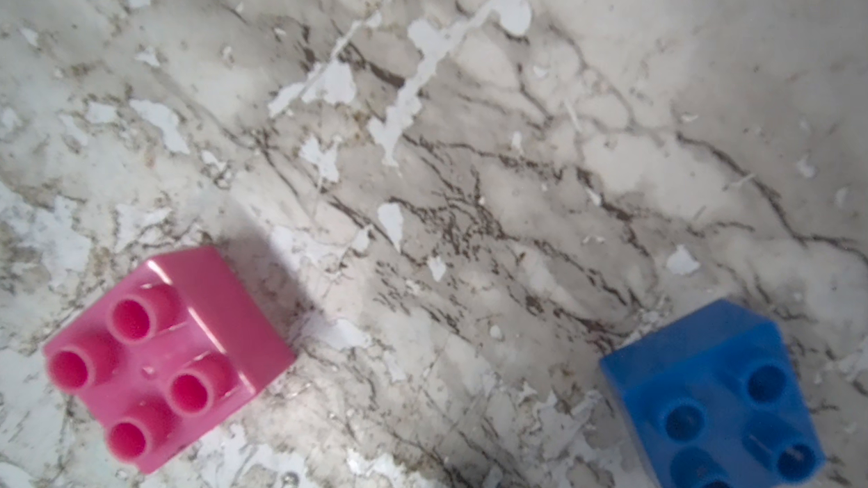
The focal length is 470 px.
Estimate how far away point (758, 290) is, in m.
0.107
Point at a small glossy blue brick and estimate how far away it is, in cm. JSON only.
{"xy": [702, 383], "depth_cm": 9.2}
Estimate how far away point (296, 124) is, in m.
0.102
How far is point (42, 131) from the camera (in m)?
0.103
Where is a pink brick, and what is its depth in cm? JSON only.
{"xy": [174, 351], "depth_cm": 9.2}
